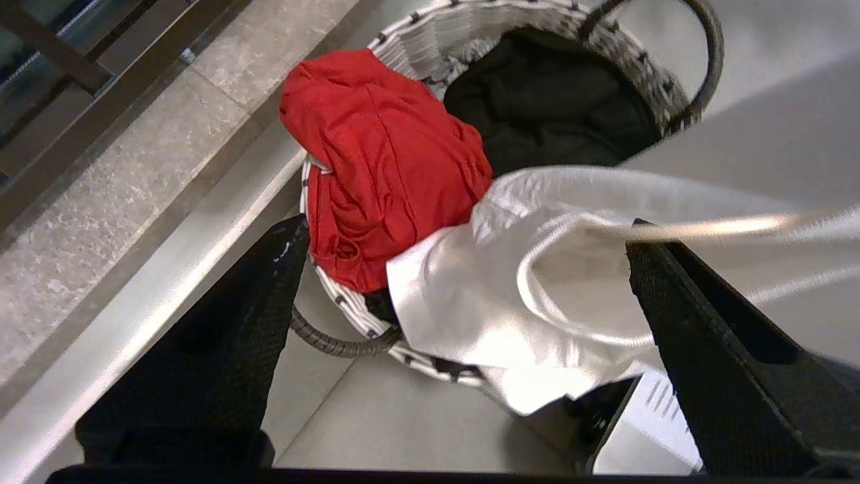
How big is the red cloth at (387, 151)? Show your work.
Physical size ≈ 18.9 cm
Edge pixels: (364, 49), (409, 247)
Size in pixels = √((409 − 364)² + (247 − 49)²) = 203 px
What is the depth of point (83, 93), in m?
0.407
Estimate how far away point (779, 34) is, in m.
0.782
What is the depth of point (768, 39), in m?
0.780
